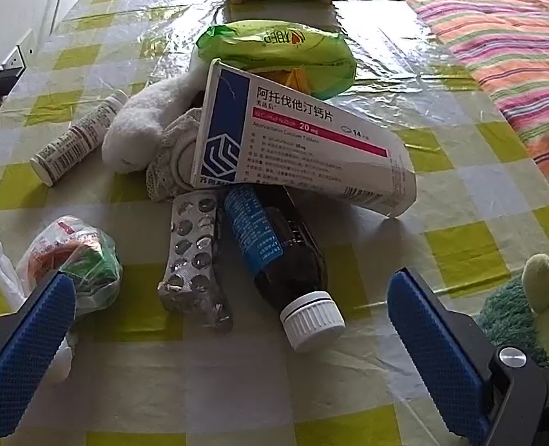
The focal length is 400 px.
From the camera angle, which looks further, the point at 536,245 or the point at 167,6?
the point at 167,6

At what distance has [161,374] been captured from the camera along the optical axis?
0.687ft

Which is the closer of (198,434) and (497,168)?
(198,434)

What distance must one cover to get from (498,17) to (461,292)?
0.548 m

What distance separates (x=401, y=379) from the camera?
212 mm

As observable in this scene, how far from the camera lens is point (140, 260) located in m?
0.255

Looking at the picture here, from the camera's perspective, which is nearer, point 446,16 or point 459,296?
point 459,296

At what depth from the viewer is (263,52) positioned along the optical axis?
27.6 cm

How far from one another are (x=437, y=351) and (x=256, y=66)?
0.249 metres

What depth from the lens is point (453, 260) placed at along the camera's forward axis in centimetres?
26.2

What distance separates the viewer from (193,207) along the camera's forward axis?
26.3cm

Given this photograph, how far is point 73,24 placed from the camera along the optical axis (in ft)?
1.604

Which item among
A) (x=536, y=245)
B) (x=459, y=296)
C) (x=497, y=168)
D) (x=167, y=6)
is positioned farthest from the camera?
(x=167, y=6)

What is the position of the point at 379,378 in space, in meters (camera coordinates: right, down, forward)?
(0.062, 0.091, 0.213)

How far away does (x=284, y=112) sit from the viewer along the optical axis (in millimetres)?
240

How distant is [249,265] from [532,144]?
35.4 centimetres

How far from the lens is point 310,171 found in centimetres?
23.7

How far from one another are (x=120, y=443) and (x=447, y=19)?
26.34 inches

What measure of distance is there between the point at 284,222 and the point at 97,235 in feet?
0.358

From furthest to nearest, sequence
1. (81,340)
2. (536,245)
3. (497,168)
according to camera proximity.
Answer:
(497,168) → (536,245) → (81,340)

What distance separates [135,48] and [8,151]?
0.693ft

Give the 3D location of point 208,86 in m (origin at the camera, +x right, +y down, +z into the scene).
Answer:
(-0.039, -0.082, 0.226)

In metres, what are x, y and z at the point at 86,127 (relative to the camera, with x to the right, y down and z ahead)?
(-0.156, -0.077, 0.297)
